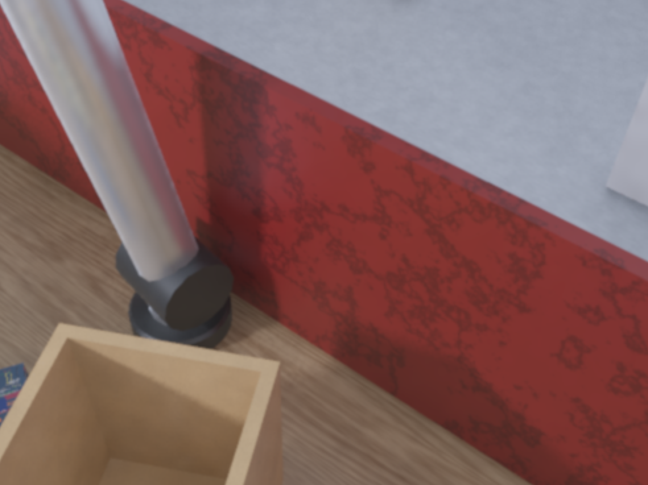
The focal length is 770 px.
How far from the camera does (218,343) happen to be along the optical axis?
3.131ft

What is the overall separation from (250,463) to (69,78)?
34.0cm

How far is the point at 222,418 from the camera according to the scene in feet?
2.44

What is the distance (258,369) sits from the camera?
0.67 meters

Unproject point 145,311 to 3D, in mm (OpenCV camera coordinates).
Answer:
(-213, 84, 949)

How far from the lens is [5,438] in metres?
0.63

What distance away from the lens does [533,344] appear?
0.70m

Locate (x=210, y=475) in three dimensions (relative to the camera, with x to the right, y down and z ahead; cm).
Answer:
(-12.0, 24.9, 83.5)

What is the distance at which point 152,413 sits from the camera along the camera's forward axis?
0.76m

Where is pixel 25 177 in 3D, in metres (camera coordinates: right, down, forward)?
(-0.432, -0.095, 1.160)

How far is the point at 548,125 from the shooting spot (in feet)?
8.40

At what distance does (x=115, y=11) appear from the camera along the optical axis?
2.671 ft

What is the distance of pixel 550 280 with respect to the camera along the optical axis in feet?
2.10
